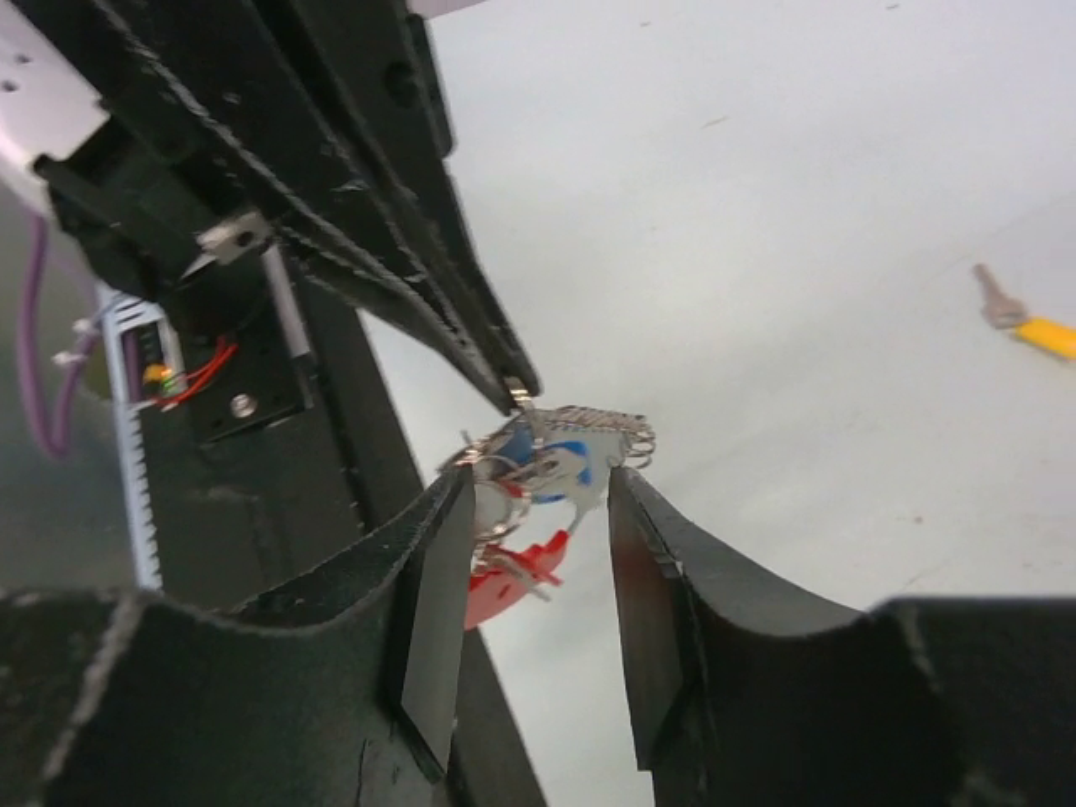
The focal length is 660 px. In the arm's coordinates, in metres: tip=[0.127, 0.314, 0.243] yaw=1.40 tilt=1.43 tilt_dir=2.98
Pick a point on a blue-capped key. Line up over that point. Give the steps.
Blue-capped key: at (564, 463)
Where the gripper would land: (575, 659)
Gap right in the picture ≈ 0.004 m
Gap up in the picture ≈ 0.019 m
Picture right, in the arm's axes = (cos(yaw), sin(yaw)) = (cos(1.40), sin(1.40)) = (0.170, 0.985)
Picture up, in the arm's axes = (-sin(yaw), cos(yaw)) = (-0.985, 0.170)
Move = gap right * picture right + gap up * picture up = 0.004 * (0.170, 0.985) + 0.019 * (-0.985, 0.170) = (-0.018, 0.007) m
New position = tip + move = (0.127, 0.314) + (-0.018, 0.007) = (0.109, 0.321) m
Length of the move = sqrt((-0.018)^2 + 0.007^2) = 0.019 m
Lined up before the move (within 0.02 m)? 0.019 < 0.02, so yes
